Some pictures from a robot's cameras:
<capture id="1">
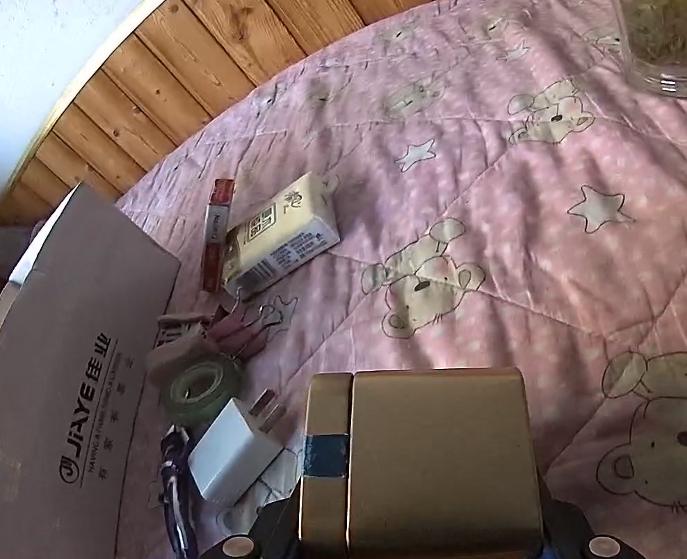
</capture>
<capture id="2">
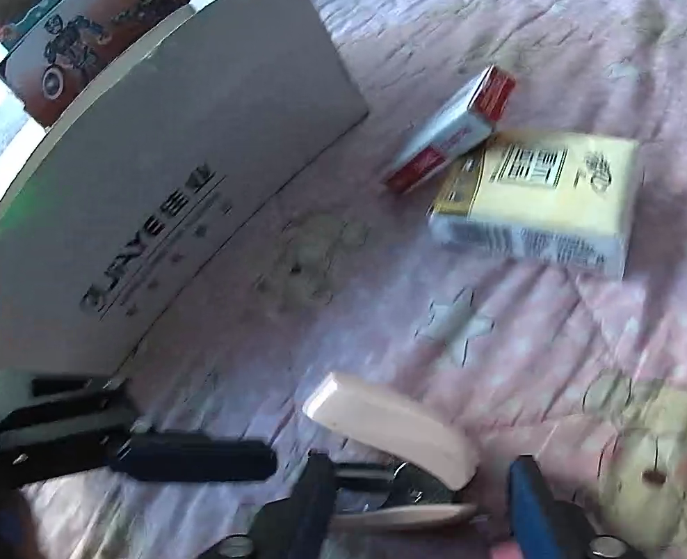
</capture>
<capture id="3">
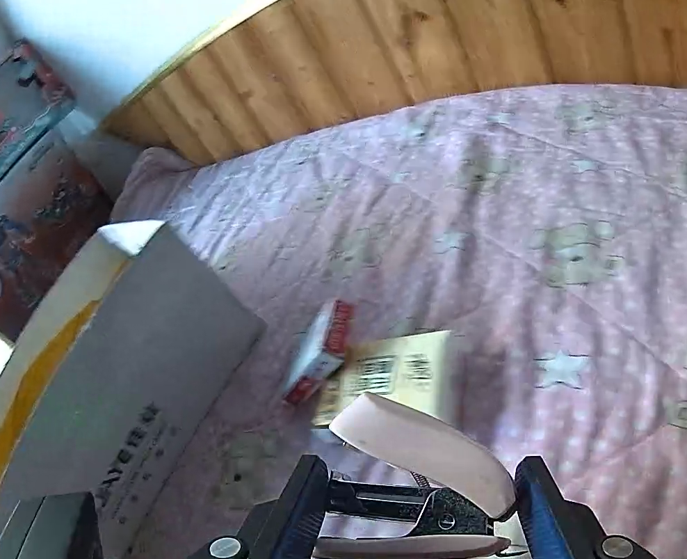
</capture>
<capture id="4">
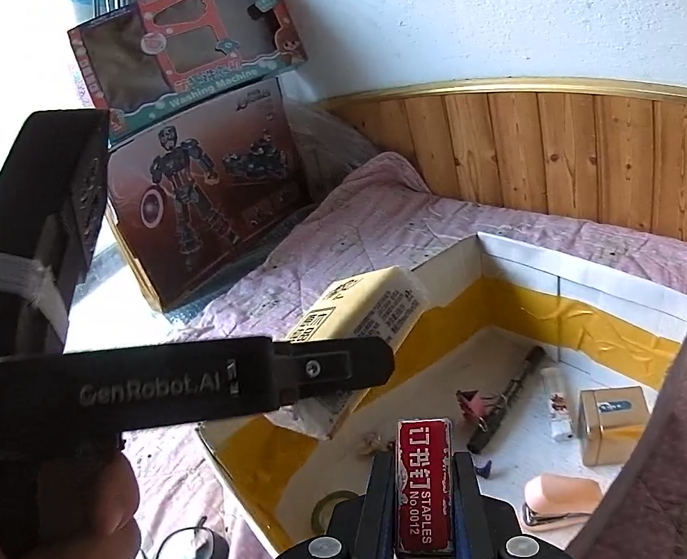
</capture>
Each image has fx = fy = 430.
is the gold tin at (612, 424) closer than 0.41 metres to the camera Yes
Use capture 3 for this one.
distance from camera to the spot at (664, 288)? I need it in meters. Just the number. 0.186
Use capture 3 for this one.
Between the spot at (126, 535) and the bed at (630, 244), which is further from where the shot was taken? spot at (126, 535)
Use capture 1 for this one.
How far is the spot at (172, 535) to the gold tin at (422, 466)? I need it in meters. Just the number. 0.161
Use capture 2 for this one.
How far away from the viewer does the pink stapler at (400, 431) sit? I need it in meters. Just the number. 0.112
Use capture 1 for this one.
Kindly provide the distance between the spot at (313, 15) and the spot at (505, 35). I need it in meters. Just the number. 0.292
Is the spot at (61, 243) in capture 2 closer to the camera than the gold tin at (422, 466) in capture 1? No
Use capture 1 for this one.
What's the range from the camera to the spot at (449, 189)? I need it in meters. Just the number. 0.221
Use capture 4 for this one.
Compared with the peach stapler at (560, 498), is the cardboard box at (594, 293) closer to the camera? No
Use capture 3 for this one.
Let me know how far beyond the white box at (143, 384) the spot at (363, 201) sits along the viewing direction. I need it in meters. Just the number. 0.131
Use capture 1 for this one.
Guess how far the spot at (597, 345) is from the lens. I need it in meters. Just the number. 0.129
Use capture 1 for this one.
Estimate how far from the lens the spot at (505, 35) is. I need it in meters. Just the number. 0.307
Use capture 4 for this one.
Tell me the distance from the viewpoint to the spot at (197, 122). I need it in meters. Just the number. 0.770
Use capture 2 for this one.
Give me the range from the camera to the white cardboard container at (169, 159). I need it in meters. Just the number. 0.210
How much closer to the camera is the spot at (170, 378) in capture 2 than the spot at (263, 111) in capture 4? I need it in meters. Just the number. 0.660
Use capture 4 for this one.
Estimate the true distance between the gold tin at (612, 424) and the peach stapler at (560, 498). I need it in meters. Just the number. 0.069
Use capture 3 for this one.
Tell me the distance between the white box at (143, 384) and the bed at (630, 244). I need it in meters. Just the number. 0.328
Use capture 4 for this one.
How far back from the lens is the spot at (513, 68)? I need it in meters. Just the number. 0.584
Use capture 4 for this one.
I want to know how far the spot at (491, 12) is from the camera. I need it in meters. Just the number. 0.555
